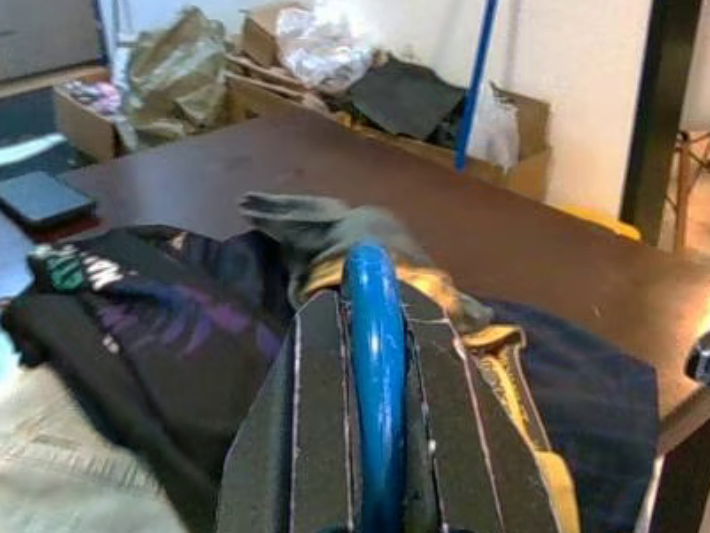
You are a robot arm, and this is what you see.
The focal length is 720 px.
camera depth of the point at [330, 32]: 166.7 cm.
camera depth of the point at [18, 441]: 34.7 cm.
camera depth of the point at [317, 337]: 9.2 cm.
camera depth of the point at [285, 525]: 6.9 cm.
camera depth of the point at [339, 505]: 6.8 cm.
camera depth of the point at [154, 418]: 33.9 cm.
